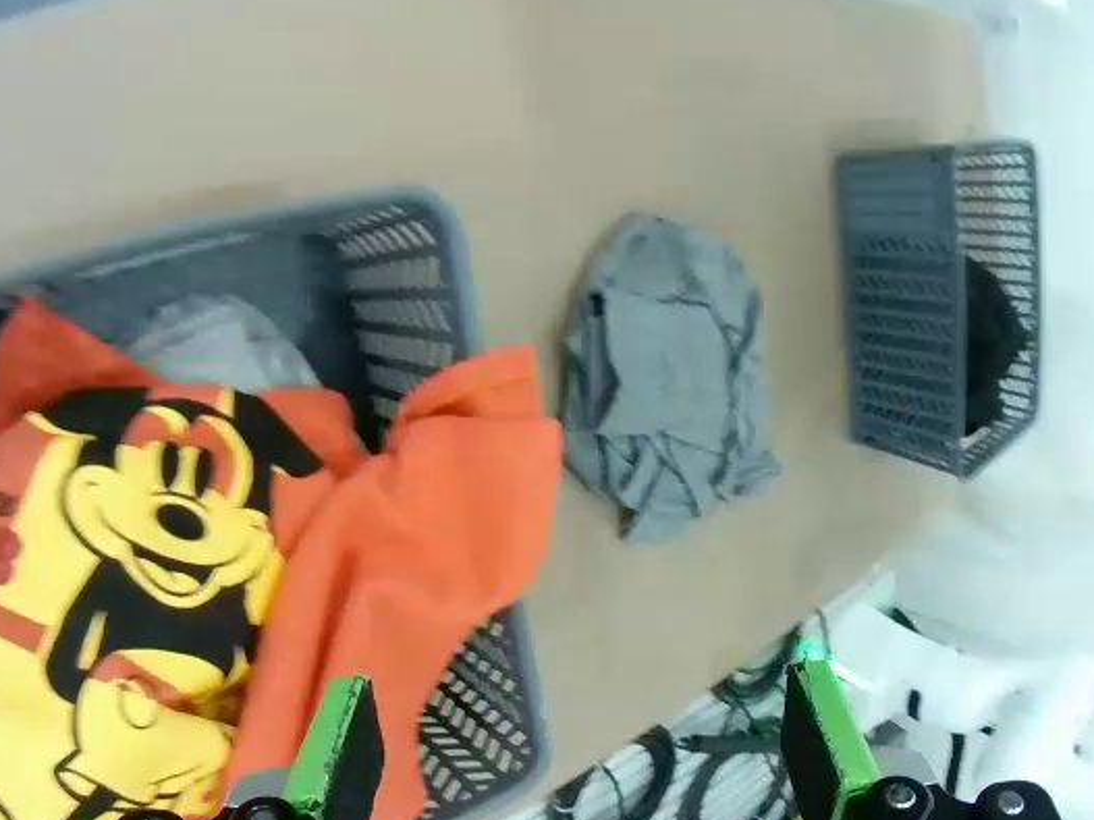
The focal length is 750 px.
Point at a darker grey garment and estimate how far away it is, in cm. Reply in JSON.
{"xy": [665, 410], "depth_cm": 49.3}
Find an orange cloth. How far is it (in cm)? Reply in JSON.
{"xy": [138, 586], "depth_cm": 21.2}
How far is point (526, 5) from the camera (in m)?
0.415
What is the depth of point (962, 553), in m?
1.671
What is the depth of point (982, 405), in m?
0.579
